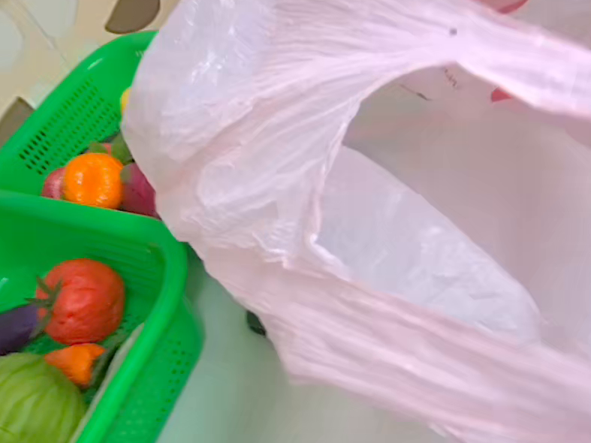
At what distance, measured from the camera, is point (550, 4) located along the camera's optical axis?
0.190m

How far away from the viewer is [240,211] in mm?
193

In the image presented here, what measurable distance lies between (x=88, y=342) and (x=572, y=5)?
0.419m

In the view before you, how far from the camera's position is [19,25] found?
0.614 meters

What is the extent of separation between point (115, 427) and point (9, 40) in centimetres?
46.8

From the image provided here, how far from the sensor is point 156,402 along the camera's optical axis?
0.376 m

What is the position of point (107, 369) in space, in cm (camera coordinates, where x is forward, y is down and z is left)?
(42.0, 11.4, 15.3)

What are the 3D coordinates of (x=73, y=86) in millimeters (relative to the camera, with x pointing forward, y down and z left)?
(655, -158, 277)

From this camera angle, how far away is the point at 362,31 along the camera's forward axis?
6.83 inches

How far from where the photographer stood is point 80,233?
453 millimetres

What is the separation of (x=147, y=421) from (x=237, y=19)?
285 millimetres

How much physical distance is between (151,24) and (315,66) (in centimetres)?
66.3

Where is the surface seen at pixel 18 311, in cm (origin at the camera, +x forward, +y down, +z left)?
(48.7, 8.0, 25.9)

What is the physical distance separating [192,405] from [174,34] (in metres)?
0.289

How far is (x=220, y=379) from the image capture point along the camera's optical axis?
0.414 m

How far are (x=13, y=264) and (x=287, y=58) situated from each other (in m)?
0.513

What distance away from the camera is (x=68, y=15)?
26.04 inches

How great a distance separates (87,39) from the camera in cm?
68.6
